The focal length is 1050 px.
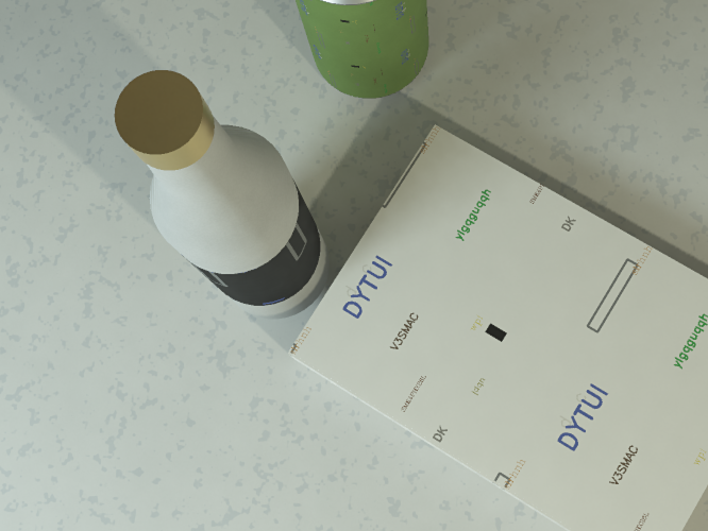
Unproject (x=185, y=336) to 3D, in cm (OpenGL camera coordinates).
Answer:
(-9.1, -3.8, -57.0)

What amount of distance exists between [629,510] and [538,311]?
0.349ft

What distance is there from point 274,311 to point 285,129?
0.110m

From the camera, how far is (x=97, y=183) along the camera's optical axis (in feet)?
1.951

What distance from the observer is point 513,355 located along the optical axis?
0.525m

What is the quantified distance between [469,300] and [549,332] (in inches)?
1.71

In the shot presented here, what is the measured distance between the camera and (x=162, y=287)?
0.578 meters

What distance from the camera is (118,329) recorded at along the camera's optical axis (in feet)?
1.885

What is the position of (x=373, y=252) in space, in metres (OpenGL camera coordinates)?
(0.010, 0.007, -0.544)

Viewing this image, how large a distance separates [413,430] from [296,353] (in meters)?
0.071

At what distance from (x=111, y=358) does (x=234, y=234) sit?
0.607ft

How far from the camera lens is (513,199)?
54.3cm

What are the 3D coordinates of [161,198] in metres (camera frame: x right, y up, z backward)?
(-0.075, 0.026, -0.412)

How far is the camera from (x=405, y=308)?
0.536 metres

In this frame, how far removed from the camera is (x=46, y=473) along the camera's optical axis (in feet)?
1.840

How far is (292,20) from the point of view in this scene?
0.606m

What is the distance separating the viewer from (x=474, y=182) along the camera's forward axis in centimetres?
54.7

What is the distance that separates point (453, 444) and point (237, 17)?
0.276 meters
